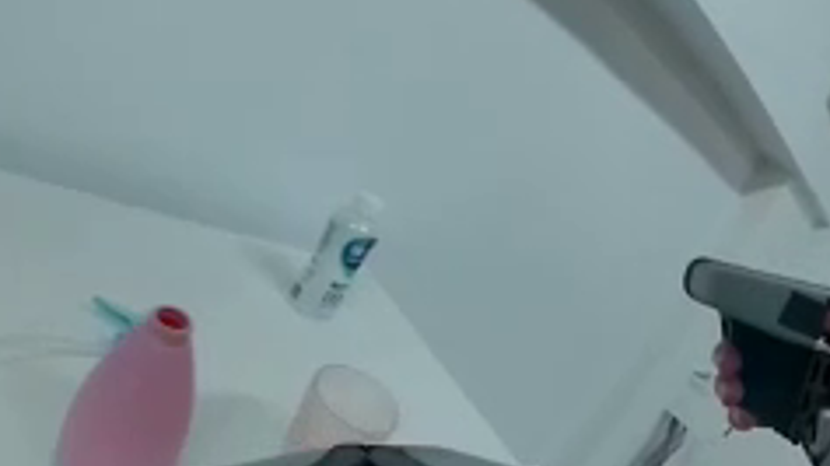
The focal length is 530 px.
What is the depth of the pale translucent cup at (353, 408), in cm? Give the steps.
Actual span ≈ 7.9 cm
Edges: (299, 408), (397, 408)
Apparent span = 397 − 299 = 98 px
Depth = focal length × actual span / apparent span = 530 × 7.9 / 98 = 42.7 cm
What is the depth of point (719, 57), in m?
0.995
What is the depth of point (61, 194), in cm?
63.0
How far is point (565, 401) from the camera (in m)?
1.589
